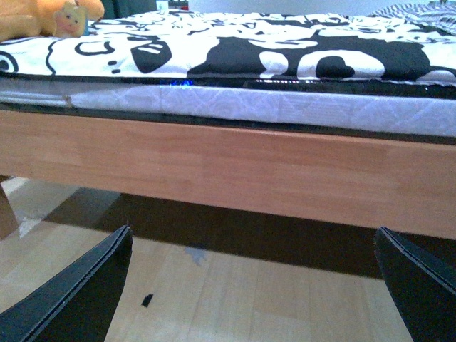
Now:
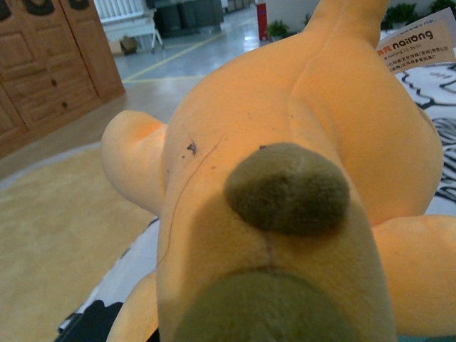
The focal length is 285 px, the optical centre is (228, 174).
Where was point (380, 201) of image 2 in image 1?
out of view
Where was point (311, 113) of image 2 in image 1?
out of view
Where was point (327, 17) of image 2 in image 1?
out of view
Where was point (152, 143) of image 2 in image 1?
out of view
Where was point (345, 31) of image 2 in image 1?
out of view
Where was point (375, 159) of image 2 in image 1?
out of view
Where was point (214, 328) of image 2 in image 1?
on the gripper
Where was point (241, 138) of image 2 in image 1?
out of view
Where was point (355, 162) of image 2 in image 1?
out of view
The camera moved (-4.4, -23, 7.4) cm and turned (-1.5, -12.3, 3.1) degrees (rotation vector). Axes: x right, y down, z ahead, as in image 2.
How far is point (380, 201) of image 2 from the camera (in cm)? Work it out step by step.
Same point in image 1: out of view, so can't triangulate
Estimated depth ≈ 10.0 cm
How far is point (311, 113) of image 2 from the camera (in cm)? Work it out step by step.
Same point in image 1: out of view, so can't triangulate
Estimated depth ≈ 8.8 cm
